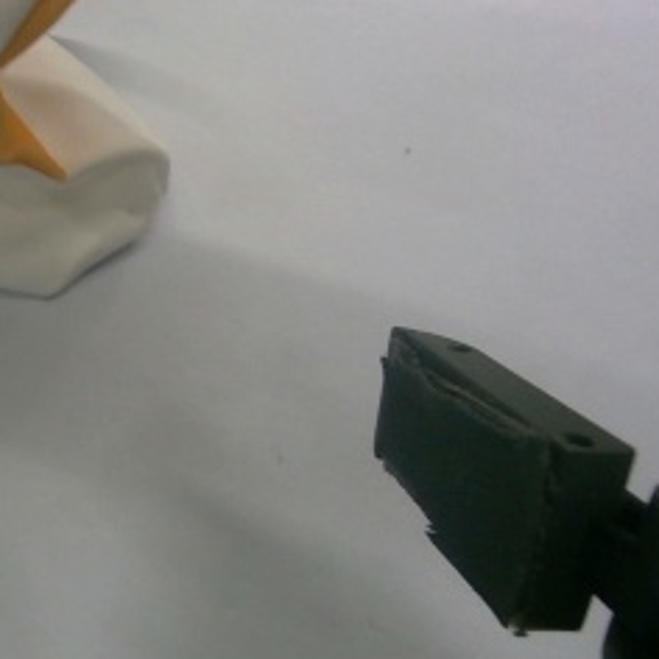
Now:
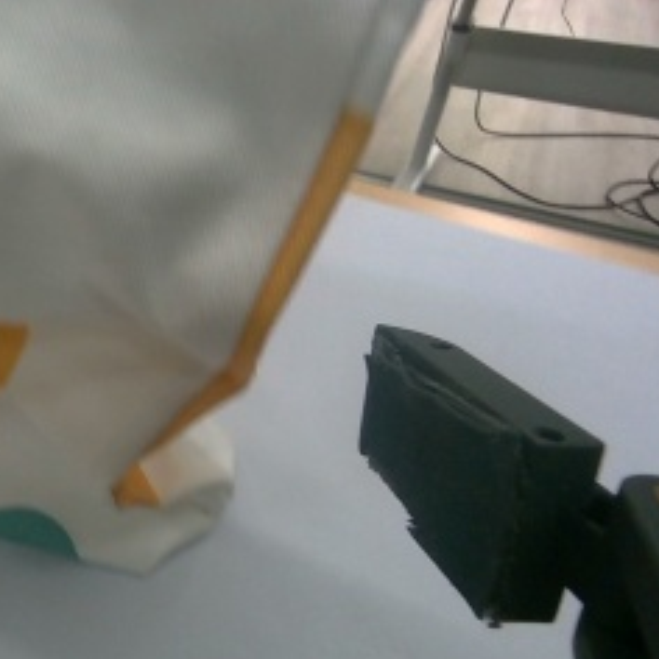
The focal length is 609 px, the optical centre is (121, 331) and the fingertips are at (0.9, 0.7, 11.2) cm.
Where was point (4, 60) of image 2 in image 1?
out of view
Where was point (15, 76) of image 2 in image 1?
out of view
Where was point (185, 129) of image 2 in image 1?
out of view
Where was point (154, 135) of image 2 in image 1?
out of view
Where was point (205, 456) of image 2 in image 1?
[123, 128]
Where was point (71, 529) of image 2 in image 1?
out of view
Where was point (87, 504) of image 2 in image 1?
out of view
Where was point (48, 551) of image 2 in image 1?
out of view
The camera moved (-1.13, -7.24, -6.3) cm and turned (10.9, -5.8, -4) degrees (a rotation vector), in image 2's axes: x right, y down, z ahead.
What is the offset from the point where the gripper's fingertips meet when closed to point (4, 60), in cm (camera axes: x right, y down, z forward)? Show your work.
Same point in image 1: out of view, so can't triangulate
Depth by eye ≈ 12.6 cm
Right of the camera = (x - centre x) × depth / focal length = (4 - 121) × 12.6 / 609 = -2.4 cm
Down from the camera = (y - centre y) × depth / focal length = (60 - 331) × 12.6 / 609 = -5.6 cm
From the fingertips = (right, down, depth) - fingertips = (-2.4, -5.6, 12.6) - (0.9, 0.7, 11.2) = (-3.3, -6.3, 1.4) cm
Would the fingertips close on that exact spot? no
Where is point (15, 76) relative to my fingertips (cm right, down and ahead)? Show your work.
Same point in image 1: out of view, so can't triangulate
Depth by eye ≈ 12.6 cm
Right of the camera = (x - centre x) × depth / focal length = (15 - 121) × 12.6 / 609 = -2.2 cm
Down from the camera = (y - centre y) × depth / focal length = (76 - 331) × 12.6 / 609 = -5.3 cm
From the fingertips = (right, down, depth) - fingertips = (-2.2, -5.3, 12.6) - (0.9, 0.7, 11.2) = (-3.1, -6.0, 1.4) cm
Would the fingertips close on that exact spot? no
